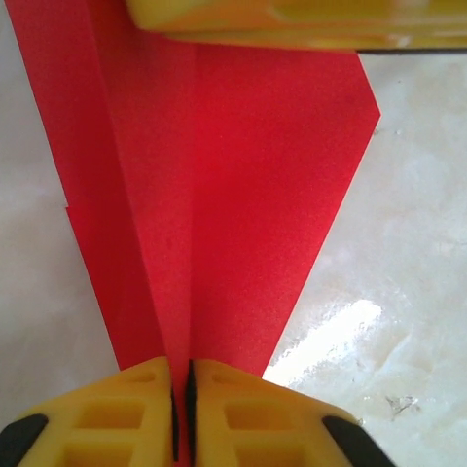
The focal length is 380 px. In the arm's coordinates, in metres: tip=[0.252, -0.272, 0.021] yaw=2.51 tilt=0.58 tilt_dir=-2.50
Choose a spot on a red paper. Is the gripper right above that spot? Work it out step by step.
Red paper: at (247, 195)
Spot straight below the gripper: (179, 367)
Offset right in the picture ≈ 0.020 m
Offset up in the picture ≈ 0.048 m
Picture right, in the arm's axes = (cos(yaw), sin(yaw)) = (cos(2.51), sin(2.51)) = (-0.807, 0.590)
Picture up, in the arm's axes = (-sin(yaw), cos(yaw)) = (-0.590, -0.807)
Move = offset right * picture right + offset up * picture up = 0.020 * (-0.807, 0.590) + 0.048 * (-0.590, -0.807) = (-0.044, -0.027) m
Goal = tip + move = (0.252, -0.272) + (-0.044, -0.027) = (0.208, -0.299) m
Length of the move = sqrt((-0.044)^2 + (-0.027)^2) = 0.052 m
Lined up (within 0.02 m)? 0.052 >= 0.02, so no
